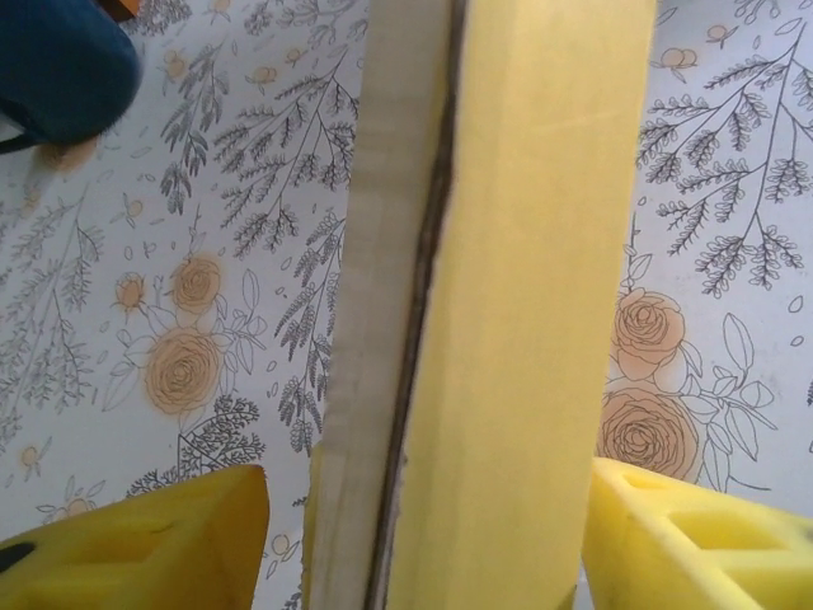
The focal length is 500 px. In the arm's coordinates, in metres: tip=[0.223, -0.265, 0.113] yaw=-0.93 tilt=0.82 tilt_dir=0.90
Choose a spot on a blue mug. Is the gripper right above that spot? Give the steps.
Blue mug: pixel (62, 62)
Going straight down, the gripper lands at: (490, 481)
Offset right in the image ≈ -0.195 m
Offset up in the image ≈ 0.199 m
Image right, in the arm's axes = (cos(yaw), sin(yaw)) = (cos(-0.93), sin(-0.93)) = (0.598, -0.802)
Image up, in the arm's axes = (-sin(yaw), cos(yaw)) = (0.802, 0.598)
Move = offset right × image right + offset up × image up = -0.195 × (0.598, -0.802) + 0.199 × (0.802, 0.598) = (0.043, 0.275) m
Target = tip + move = (0.223, -0.265) + (0.043, 0.275) = (0.266, 0.010) m
Distance to move = √(0.043² + 0.275²) = 0.278 m
Lined up (within 0.02 m)? 0.278 ≥ 0.02, so no
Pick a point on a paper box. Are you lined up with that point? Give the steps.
Paper box: pixel (508, 305)
Going straight down, the gripper lands at: (490, 481)
Offset right in the image ≈ 0.023 m
Offset up in the image ≈ 0.019 m
Image right, in the arm's axes = (cos(yaw), sin(yaw)) = (cos(-0.93), sin(-0.93)) = (0.598, -0.802)
Image up, in the arm's axes = (-sin(yaw), cos(yaw)) = (0.802, 0.598)
Move = offset right × image right + offset up × image up = 0.023 × (0.598, -0.802) + 0.019 × (0.802, 0.598) = (0.029, -0.007) m
Target = tip + move = (0.223, -0.265) + (0.029, -0.007) = (0.252, -0.272) m
Distance to move = √(0.029² + (-0.007)²) = 0.030 m
Lined up (within 0.02 m)? 0.030 ≥ 0.02, so no
